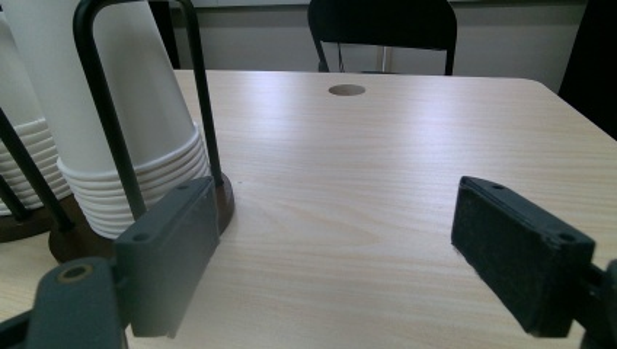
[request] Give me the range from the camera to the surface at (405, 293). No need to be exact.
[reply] Roughly 15 centimeters
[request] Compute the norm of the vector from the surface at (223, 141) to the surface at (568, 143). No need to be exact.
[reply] Roughly 31 centimeters
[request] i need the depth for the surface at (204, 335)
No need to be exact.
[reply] Roughly 14 centimeters
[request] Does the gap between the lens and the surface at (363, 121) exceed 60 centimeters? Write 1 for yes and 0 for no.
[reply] 0
